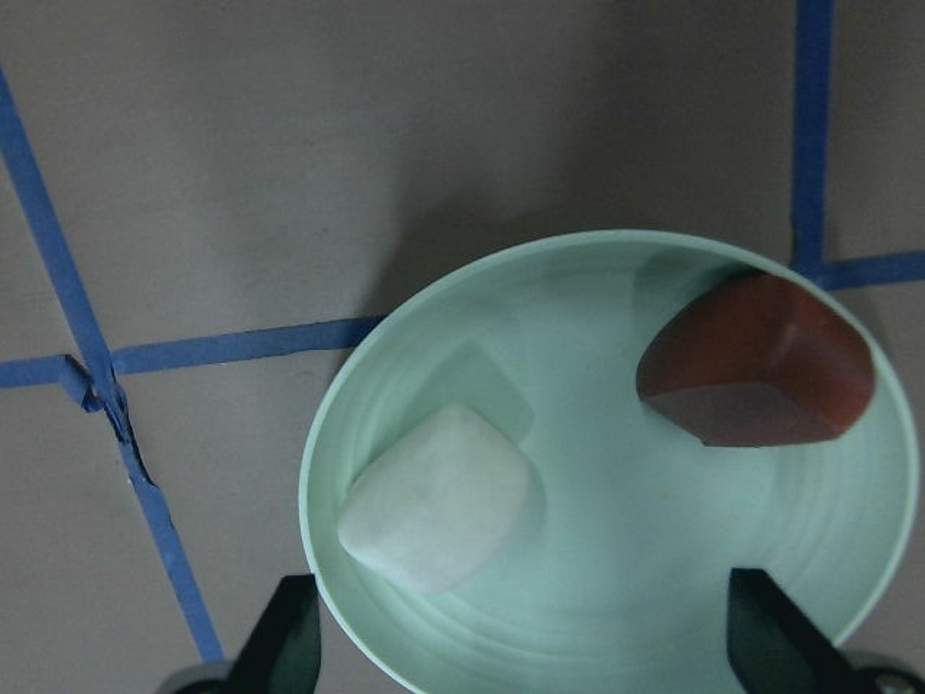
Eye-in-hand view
to point at the pale green plate at x=601, y=599 how must the gripper move in left right and up down

Move the gripper 0.039 meters right and 0.050 meters down.

Along the direction of approach, how far does the pale green plate at x=601, y=599 lie ahead of the tips?

Roughly 0.094 meters ahead of the tips.

